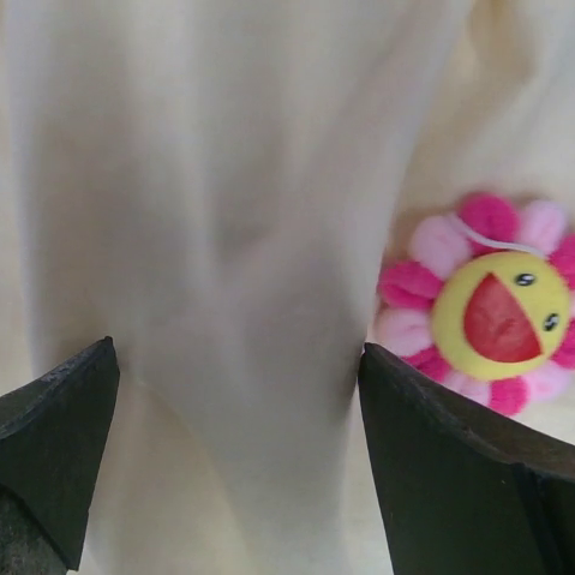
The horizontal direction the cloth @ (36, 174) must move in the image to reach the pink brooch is right.
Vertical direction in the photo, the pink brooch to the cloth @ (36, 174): up.
